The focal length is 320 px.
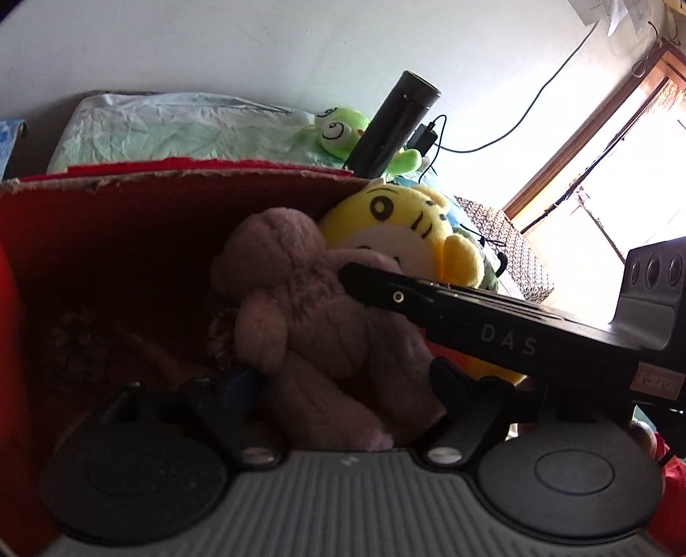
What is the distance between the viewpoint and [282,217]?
0.15 m

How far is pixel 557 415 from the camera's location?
0.246ft

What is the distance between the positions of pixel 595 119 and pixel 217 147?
1657 millimetres

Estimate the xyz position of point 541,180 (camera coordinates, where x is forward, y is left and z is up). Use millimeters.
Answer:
(1360, -946, 536)

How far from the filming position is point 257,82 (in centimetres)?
48.7

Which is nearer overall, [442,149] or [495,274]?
[495,274]

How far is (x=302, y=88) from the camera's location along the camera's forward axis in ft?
1.78

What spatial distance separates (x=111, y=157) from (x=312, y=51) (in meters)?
0.41

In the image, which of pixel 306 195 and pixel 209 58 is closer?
pixel 306 195

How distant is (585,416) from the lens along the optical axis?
0.237 feet

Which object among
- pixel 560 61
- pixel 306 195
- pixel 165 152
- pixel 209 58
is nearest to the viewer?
pixel 306 195

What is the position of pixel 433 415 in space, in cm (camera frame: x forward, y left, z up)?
(12.9, -3.4, -5.6)

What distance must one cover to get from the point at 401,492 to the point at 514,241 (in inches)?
56.67

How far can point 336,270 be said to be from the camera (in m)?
0.16

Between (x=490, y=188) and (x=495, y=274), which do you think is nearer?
(x=495, y=274)

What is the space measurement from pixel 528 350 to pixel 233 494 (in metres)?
0.10

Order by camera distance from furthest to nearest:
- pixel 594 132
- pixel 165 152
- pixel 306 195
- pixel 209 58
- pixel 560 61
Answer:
pixel 594 132, pixel 560 61, pixel 209 58, pixel 165 152, pixel 306 195

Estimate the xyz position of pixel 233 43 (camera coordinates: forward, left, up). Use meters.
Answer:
(0.397, 0.203, 0.409)

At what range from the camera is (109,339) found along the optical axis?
0.16 metres

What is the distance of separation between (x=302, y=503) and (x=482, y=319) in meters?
0.09

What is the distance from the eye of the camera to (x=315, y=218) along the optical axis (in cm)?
23.0

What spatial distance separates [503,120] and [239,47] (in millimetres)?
866

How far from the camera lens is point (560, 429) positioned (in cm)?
6.2
